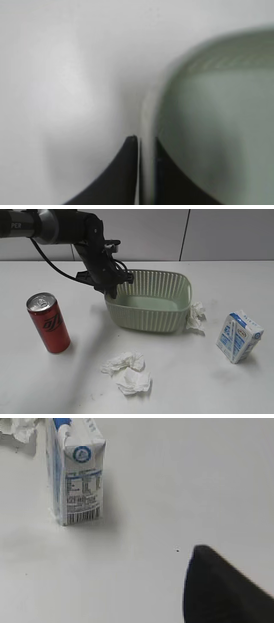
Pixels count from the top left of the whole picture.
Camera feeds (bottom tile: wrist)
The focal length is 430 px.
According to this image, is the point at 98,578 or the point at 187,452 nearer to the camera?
the point at 98,578

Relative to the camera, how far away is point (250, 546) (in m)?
0.398

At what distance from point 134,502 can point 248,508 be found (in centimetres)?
10.8

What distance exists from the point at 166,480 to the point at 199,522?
0.056m

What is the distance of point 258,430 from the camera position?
0.493 metres

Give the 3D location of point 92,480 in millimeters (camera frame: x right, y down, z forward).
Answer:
(-36, -32, 341)

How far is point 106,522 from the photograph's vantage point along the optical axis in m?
0.396

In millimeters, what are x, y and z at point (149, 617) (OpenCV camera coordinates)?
(9, 76, 347)

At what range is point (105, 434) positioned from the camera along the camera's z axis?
465mm

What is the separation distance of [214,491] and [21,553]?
19.5cm

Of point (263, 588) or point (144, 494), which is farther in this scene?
point (144, 494)

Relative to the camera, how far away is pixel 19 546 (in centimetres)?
37.0

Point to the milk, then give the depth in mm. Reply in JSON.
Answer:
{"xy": [76, 459], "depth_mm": 315}

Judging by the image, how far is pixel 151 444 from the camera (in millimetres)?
462

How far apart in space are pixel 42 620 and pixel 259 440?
0.992 ft

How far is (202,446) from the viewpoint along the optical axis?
468 millimetres

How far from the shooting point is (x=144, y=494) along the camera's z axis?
0.421 metres
